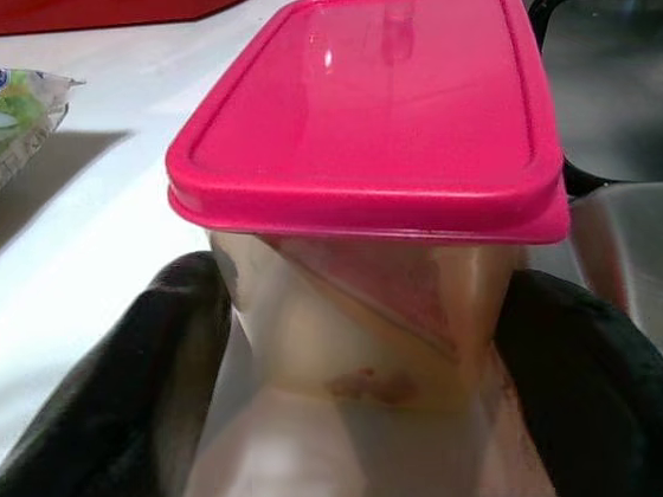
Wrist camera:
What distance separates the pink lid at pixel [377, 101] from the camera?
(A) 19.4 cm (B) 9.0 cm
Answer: (B) 9.0 cm
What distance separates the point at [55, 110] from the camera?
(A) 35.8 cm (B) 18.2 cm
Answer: (B) 18.2 cm
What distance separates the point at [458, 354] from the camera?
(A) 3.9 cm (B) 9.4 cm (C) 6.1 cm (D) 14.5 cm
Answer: (B) 9.4 cm
